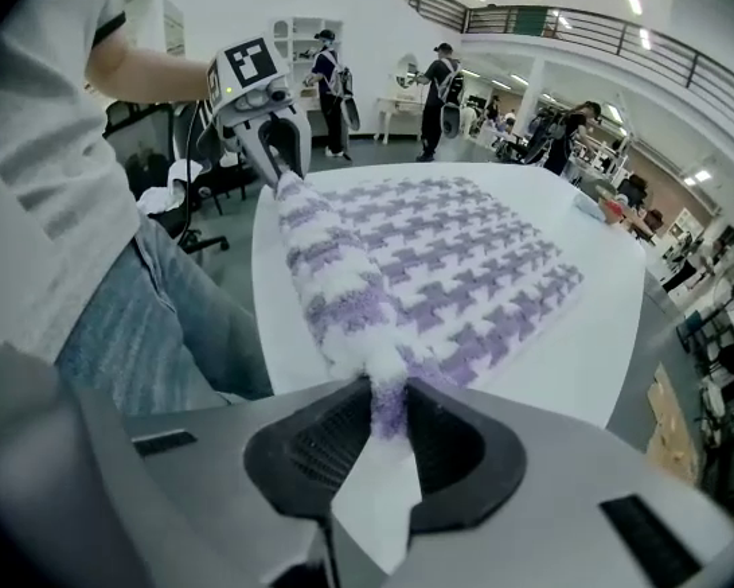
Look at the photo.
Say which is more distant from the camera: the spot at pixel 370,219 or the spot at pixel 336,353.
the spot at pixel 370,219

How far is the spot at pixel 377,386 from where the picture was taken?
111 mm

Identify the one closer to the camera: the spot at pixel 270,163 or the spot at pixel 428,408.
the spot at pixel 428,408

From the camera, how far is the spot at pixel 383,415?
109 mm

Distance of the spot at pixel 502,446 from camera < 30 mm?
no

